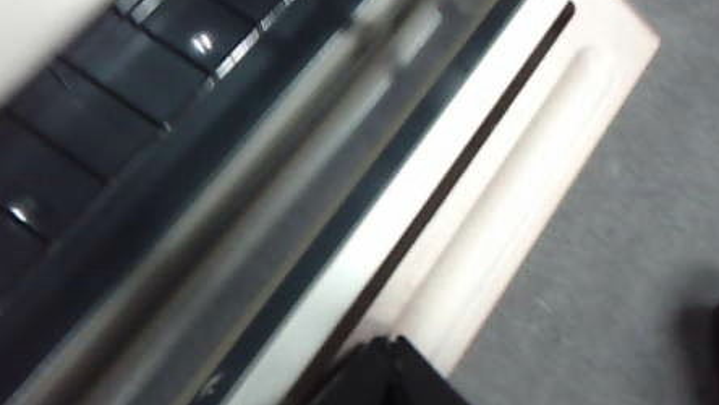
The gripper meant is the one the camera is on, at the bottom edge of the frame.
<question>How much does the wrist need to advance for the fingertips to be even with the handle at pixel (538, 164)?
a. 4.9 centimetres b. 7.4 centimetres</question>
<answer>a</answer>
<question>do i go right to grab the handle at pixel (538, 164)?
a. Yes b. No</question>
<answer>a</answer>
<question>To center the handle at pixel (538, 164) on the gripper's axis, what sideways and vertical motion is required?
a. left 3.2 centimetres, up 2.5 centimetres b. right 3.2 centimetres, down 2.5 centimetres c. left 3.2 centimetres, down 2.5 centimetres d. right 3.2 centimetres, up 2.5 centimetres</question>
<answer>d</answer>
